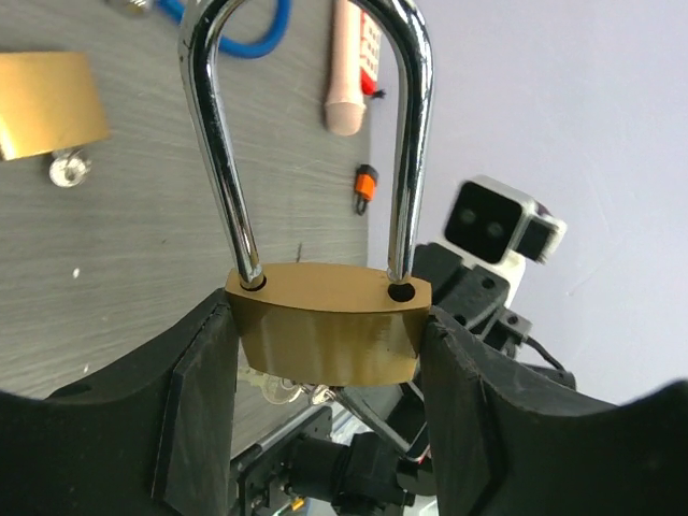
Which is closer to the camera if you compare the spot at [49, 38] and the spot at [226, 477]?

The nearer one is the spot at [226, 477].

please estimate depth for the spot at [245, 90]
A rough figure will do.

Looks like 44 cm.

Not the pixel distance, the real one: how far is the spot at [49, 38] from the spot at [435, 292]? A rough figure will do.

It comes to 26 cm.

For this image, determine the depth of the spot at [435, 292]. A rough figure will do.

I'd estimate 23 cm.

